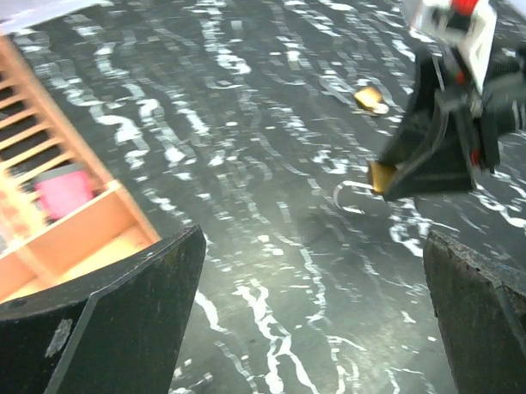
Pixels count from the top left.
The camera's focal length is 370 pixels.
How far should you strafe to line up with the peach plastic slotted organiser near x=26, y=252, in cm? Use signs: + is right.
-22.0

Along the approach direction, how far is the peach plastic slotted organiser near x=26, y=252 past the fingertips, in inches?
2.4

